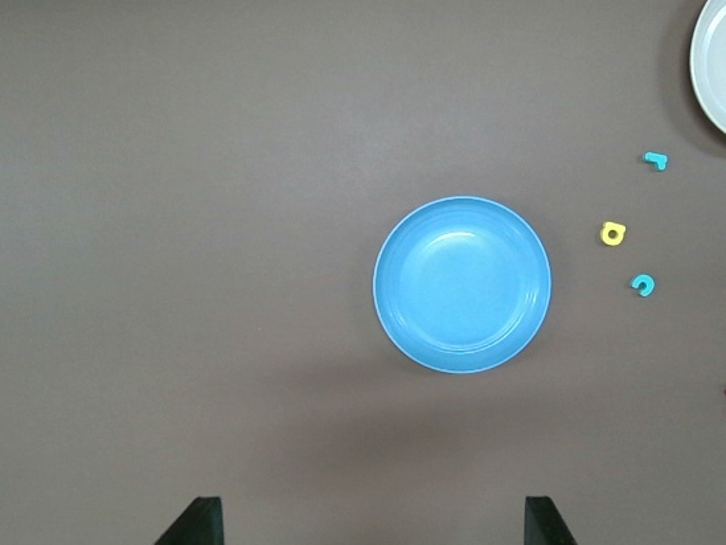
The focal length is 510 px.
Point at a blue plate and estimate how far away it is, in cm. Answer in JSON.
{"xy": [463, 269], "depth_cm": 58.2}
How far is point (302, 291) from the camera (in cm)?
59.3
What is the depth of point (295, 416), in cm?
61.7
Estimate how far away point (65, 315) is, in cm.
59.8
